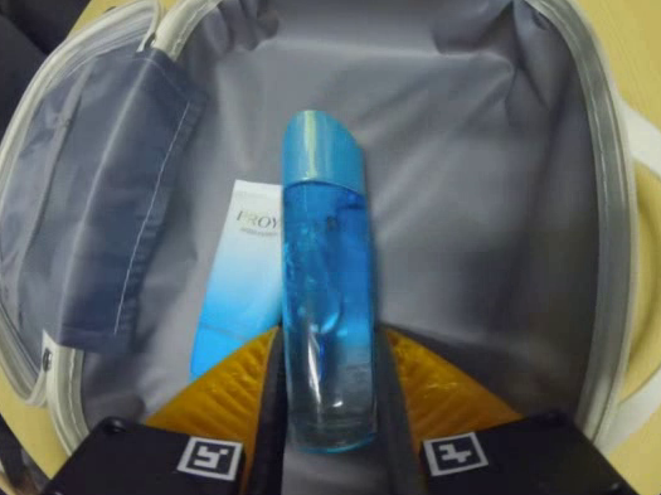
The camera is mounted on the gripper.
width across the blue bottle at x=325, y=262 (m): 0.037
the blue bottle at x=325, y=262 depth value (m): 0.159
